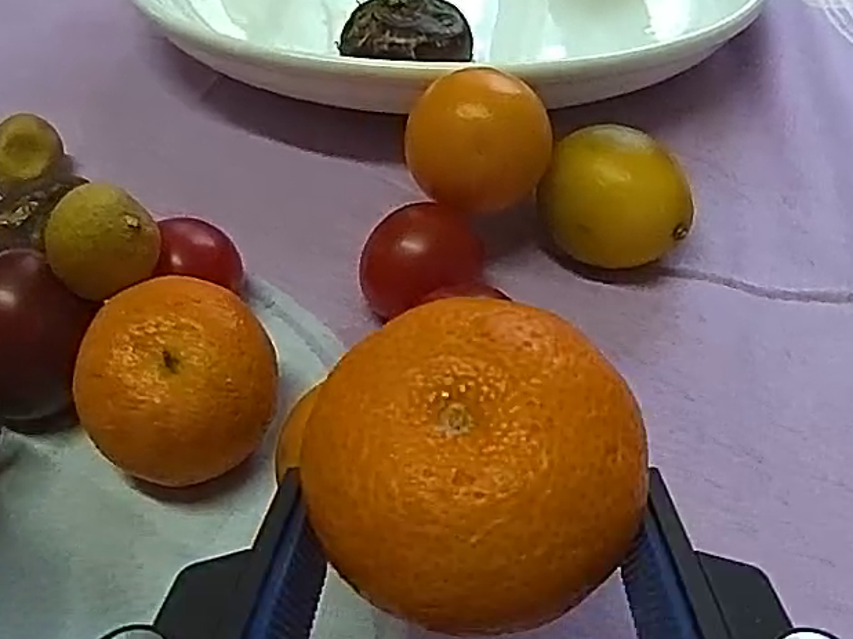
(1) If this image were a map with north pointing up, which of the yellow fruit at (612, 192) or the round orange at (474, 454) would lie further north?
Solution: The yellow fruit
(2) If the image is given a quarter turn counterclockwise, would the yellow fruit at (612, 192) end up above or below the round orange at (474, 454)?
Solution: Above
(3) Which direction, right or left, in the image should the yellow fruit at (612, 192) be carried to place it onto the round orange at (474, 454)?
Solution: Left
(4) Pushing a blind up over this picture from the bottom, which disappears first: the round orange at (474, 454) or the yellow fruit at (612, 192)?
Solution: The round orange
